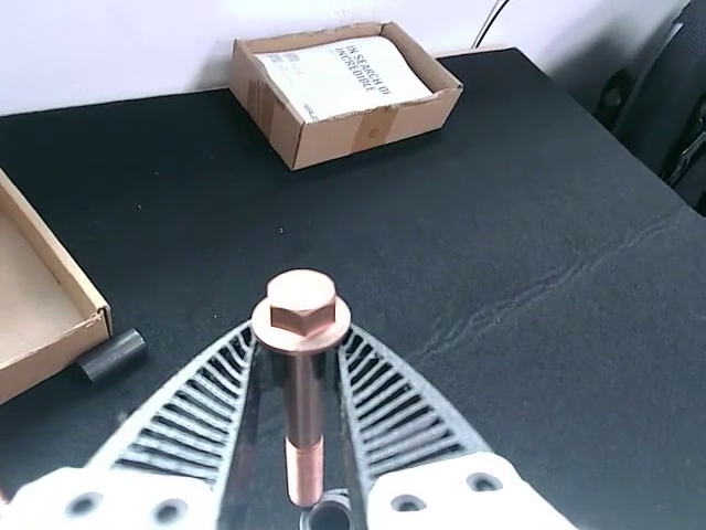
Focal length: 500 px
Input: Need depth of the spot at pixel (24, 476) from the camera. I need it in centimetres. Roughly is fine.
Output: 31
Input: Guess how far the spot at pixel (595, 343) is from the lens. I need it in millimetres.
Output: 493
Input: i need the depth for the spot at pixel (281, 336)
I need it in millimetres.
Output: 118
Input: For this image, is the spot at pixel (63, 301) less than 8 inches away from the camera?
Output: no
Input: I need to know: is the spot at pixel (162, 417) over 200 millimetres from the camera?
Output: no
